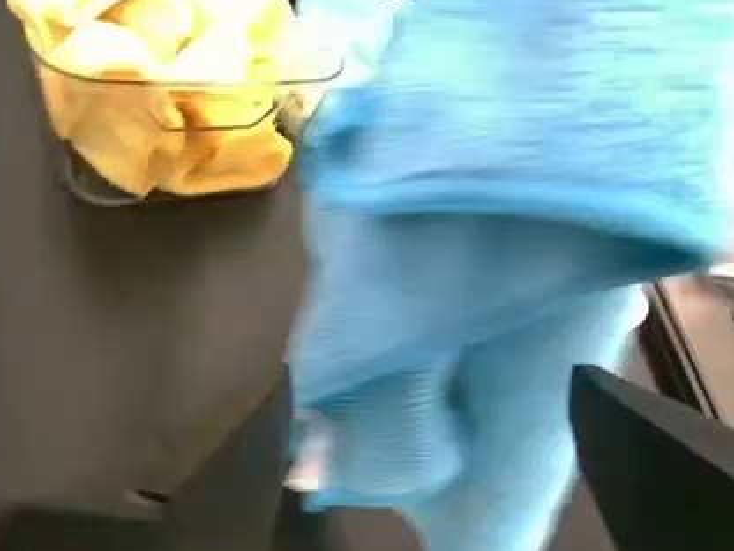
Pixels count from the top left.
Q1. Less than 6 inches between the lens and the hanging cloth at pixel (517, 302)?
A1. Yes.

Q2. If I drew a straight line from the spot at (367, 421) to the spot at (187, 373), how long would it be, in inches? Answer in a sentence.
A2. My estimate is 8.2 inches.

Q3. How far does the spot at (678, 62) lie from the point of view of this shot, in inches? Answer in a sentence.
A3. I'd say 3.6 inches.

Q4. Tell me which of the spot at (187, 373) and the spot at (367, 421) sits nearer to the lens. Answer in a sentence.
A4. That's the spot at (367, 421).

Q5. Depth of the spot at (154, 332) from the viewer, in inches? Tell me briefly.
A5. Looks like 12.8 inches.

Q6. For the log: distance between the spot at (168, 99) and the hanging cloth at pixel (517, 302), in inches? Answer in a sentence.
A6. It's about 10.2 inches.

Q7. closer to camera: the spot at (489, 71) or the spot at (168, 99)? Answer in a sentence.
A7. The spot at (489, 71) is nearer the lens.

Q8. Depth to the spot at (563, 299), please. Use inches. Tell me briefly.
A8. Roughly 4.1 inches.

